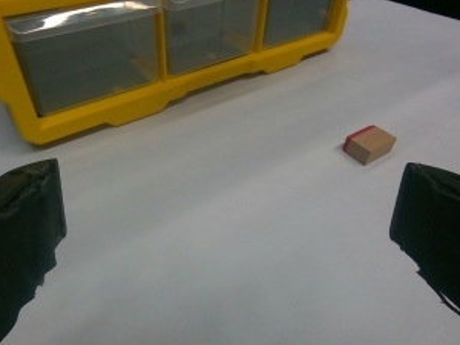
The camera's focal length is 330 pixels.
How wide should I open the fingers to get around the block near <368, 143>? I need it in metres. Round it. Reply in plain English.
A gripper closing on the block near <368, 143> needs an opening of about 0.03 m.
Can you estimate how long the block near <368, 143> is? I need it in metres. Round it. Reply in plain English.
Measured along its longest side, the block near <368, 143> is about 0.04 m.
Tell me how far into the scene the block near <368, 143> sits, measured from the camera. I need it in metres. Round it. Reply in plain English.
The depth of the block near <368, 143> is 0.27 m.
